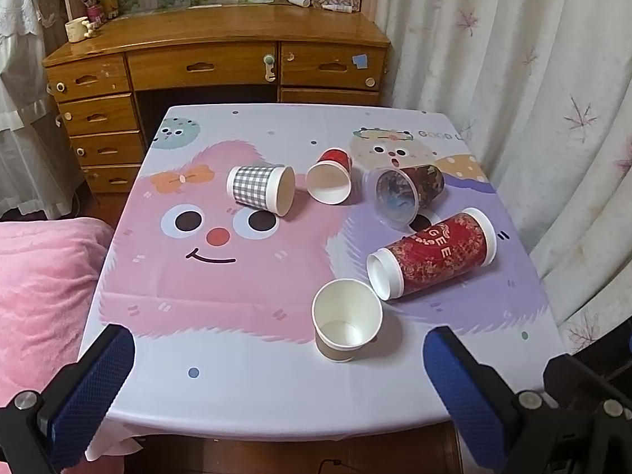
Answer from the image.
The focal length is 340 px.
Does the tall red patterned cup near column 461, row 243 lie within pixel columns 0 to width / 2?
No.
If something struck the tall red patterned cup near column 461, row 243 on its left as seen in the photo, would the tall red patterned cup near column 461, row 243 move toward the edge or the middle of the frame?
The edge.
